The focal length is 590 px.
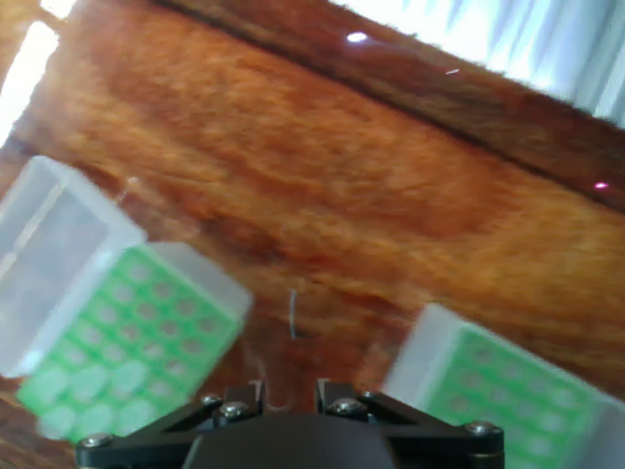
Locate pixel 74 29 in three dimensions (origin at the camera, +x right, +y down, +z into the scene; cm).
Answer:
(-20.1, -17.3, 49.4)

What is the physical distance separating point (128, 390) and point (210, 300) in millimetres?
74

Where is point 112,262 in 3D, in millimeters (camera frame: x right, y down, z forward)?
(-124, 17, 364)

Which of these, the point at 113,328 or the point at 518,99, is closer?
the point at 113,328

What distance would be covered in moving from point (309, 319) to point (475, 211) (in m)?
0.166

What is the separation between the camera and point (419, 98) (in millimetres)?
491

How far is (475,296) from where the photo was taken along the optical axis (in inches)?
19.40

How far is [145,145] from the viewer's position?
19.48 inches

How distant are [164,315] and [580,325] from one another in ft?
1.108

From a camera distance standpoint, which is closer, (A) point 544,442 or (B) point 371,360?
(A) point 544,442

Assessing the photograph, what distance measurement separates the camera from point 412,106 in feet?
1.611

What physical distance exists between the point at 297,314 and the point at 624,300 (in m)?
0.269

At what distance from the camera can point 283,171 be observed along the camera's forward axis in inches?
19.44

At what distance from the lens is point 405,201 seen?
1.616ft

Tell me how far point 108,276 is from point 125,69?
21.3 cm

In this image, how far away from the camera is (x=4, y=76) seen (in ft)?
1.626

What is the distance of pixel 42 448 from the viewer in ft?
1.651

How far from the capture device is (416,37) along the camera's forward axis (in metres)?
0.491

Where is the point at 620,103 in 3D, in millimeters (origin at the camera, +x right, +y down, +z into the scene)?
(253, -108, 490)

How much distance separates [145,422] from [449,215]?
28.5cm

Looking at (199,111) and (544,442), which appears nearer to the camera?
(544,442)
